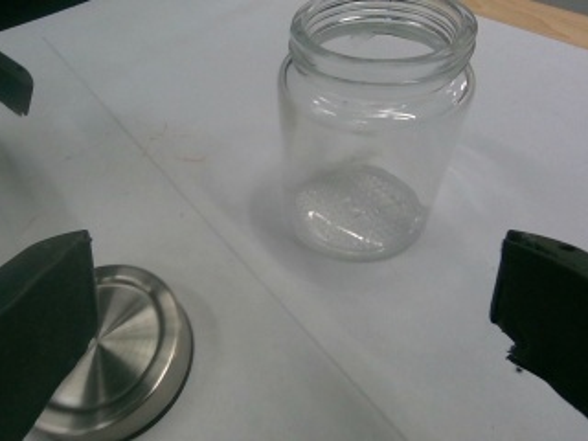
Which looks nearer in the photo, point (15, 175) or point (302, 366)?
point (302, 366)

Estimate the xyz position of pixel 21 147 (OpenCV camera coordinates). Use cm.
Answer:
(-19.2, -5.1, 26.3)

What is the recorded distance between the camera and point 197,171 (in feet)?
0.800

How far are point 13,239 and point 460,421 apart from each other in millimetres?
237

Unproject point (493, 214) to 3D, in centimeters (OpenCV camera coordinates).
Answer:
(10.3, -0.3, 21.8)

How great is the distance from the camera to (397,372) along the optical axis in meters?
0.166

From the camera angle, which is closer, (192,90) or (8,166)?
(8,166)

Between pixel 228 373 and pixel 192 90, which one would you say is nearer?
pixel 228 373

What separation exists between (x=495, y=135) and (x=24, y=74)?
0.273 metres

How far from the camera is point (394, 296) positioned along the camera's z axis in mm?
188

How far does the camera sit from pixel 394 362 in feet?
0.554

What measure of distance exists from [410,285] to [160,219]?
0.445 ft

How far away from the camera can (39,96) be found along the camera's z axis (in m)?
0.303

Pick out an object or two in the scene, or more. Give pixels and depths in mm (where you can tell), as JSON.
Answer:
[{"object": "jar", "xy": [377, 120]}, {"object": "lid", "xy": [118, 359], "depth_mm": 151}]

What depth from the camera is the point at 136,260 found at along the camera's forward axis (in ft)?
0.665

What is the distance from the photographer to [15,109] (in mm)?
197

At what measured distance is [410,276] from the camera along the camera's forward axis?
195 mm

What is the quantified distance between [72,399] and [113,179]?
140 mm
